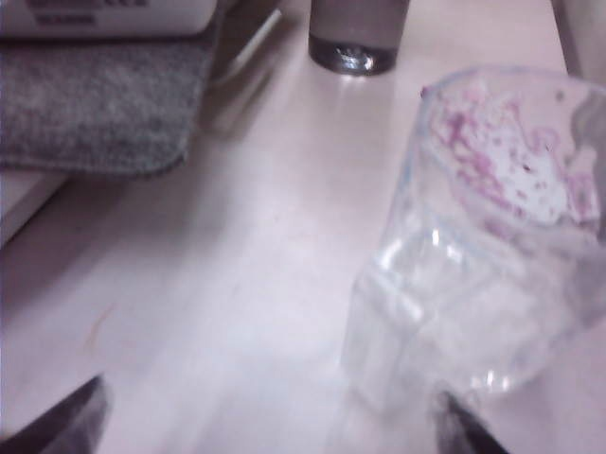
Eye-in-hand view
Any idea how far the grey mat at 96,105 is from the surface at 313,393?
131 millimetres
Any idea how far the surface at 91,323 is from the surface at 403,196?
162 millimetres
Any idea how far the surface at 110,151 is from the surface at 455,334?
149 millimetres
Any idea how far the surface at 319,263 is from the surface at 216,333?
57 millimetres
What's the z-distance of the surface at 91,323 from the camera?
174 millimetres
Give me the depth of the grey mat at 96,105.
152 millimetres
